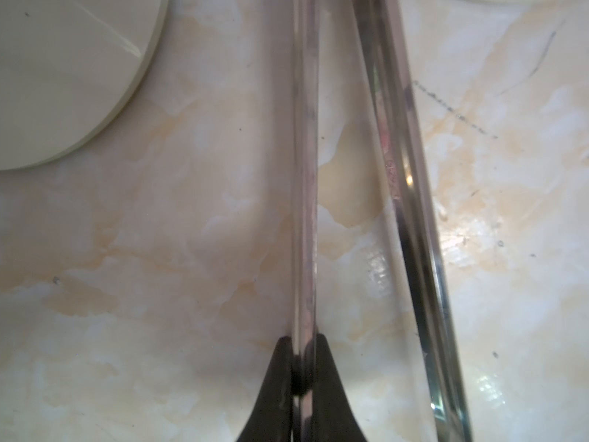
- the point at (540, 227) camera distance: 85 mm
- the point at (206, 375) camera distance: 103 mm
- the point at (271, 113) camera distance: 79 mm
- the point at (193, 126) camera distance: 81 mm
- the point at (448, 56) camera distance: 74 mm
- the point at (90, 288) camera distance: 96 mm
